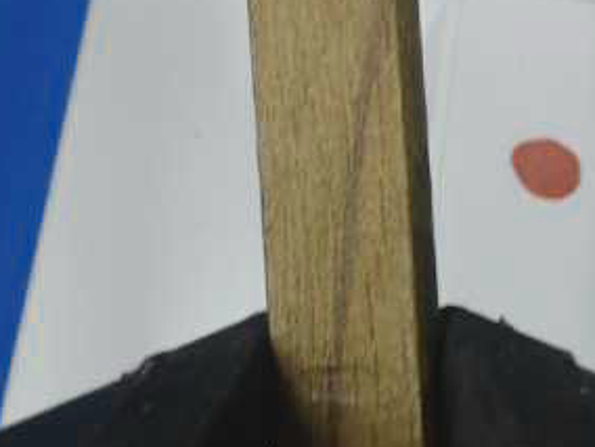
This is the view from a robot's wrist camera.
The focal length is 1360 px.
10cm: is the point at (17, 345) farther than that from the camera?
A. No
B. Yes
B. Yes
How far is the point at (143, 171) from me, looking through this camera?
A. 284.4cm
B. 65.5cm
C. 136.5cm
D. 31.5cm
D. 31.5cm
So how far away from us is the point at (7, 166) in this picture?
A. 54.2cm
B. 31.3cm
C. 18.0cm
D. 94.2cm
B. 31.3cm
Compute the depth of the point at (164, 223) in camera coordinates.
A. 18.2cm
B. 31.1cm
B. 31.1cm
